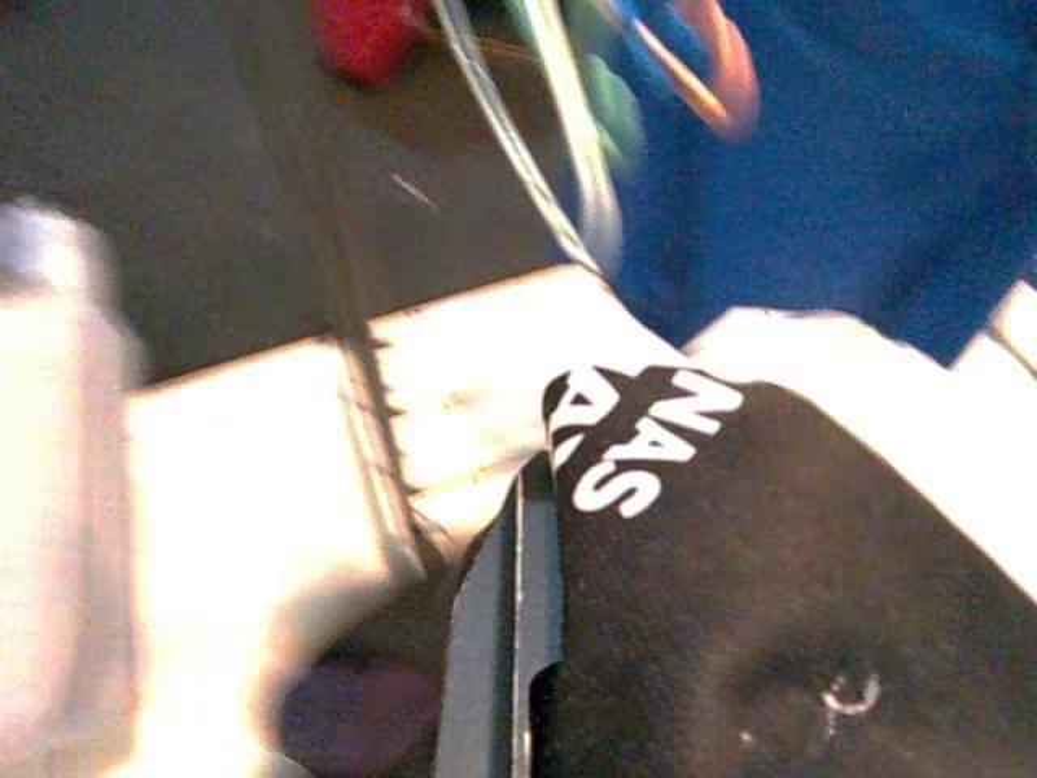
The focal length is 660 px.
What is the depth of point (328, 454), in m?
0.908
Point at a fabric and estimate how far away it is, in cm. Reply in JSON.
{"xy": [780, 615], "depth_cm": 6.5}
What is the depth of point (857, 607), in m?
0.067
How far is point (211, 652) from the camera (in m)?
0.778
